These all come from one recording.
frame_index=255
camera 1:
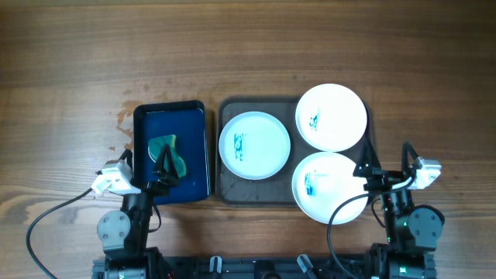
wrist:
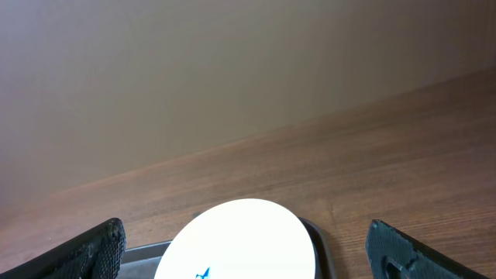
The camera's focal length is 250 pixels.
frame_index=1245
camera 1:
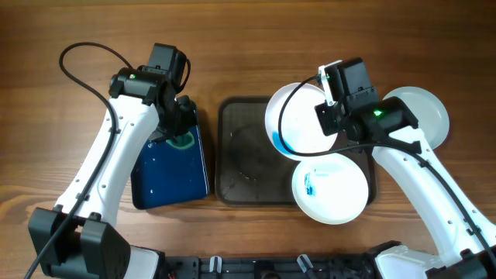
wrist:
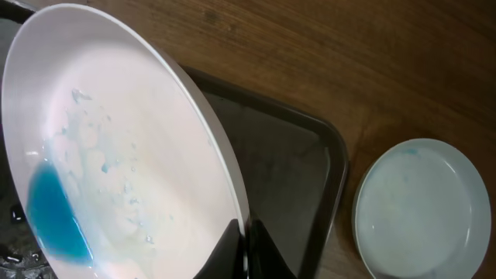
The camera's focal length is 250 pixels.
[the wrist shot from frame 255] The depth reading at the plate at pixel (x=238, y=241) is 322 mm.
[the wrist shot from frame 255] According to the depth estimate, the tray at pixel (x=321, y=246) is 288 mm from the camera.
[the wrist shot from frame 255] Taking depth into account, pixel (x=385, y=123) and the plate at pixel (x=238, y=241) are 370 mm apart.
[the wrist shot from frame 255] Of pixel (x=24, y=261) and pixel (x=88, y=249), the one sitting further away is pixel (x=24, y=261).
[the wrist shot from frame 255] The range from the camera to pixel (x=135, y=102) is 602 mm.
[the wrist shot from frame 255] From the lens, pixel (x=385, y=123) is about 492 mm away.
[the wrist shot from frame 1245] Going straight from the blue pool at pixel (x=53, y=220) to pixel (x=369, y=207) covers 301 mm.
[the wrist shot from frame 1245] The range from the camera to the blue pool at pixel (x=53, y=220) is 155 mm.
